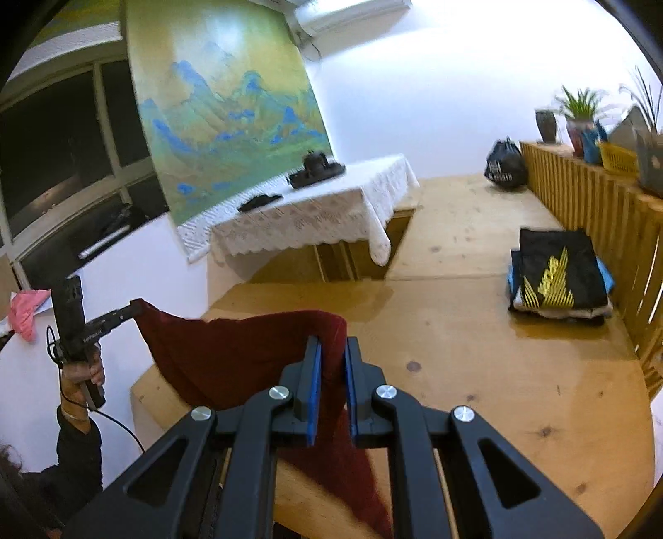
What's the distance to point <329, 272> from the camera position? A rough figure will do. around 121 cm
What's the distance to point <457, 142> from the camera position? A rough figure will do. around 142 cm
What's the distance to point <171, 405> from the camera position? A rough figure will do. around 51 cm
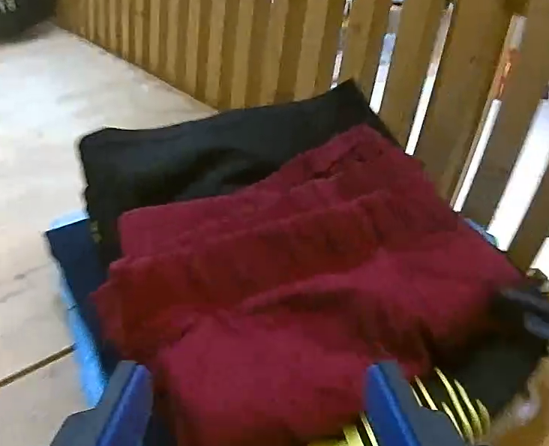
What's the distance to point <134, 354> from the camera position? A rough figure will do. around 19 cm
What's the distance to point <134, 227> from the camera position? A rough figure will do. around 22 cm
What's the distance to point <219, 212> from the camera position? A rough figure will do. around 23 cm
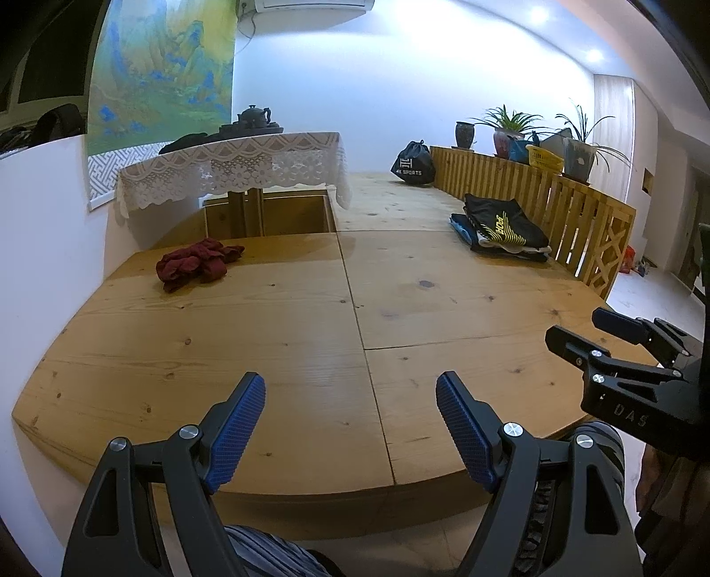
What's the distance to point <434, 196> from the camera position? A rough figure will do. around 125 cm
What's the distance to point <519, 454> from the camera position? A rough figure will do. around 6 cm
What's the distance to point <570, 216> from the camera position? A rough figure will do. around 60 cm
